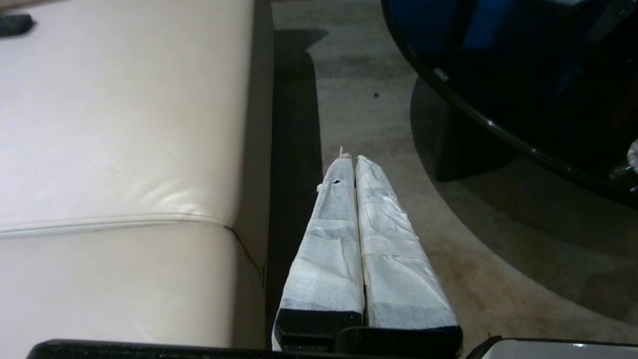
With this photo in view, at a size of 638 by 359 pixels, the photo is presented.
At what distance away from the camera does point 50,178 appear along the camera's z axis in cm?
41.6

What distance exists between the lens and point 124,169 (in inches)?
16.43

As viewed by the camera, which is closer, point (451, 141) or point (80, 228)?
point (80, 228)

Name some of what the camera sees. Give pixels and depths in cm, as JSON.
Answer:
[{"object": "round black table", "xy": [508, 133], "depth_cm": 41.9}, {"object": "sofa", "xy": [118, 122], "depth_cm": 45.8}]

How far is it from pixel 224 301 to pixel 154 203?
0.147 m

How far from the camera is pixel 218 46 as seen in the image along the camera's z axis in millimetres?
541

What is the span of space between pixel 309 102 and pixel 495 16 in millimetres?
623

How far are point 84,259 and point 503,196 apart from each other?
888 millimetres

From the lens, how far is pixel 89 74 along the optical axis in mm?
513

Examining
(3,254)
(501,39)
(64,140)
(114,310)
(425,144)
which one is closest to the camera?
(114,310)

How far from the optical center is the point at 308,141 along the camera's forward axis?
3.286 feet

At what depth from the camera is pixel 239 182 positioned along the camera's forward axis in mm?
423

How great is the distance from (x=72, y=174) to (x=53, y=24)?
350mm

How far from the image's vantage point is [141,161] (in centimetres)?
42.2

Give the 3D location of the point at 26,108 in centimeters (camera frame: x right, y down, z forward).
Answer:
(-42.0, -10.2, 48.1)

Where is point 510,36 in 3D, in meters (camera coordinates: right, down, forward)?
(0.305, -0.228, 0.530)

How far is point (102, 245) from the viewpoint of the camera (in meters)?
0.364

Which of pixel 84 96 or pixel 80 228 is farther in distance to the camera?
pixel 84 96
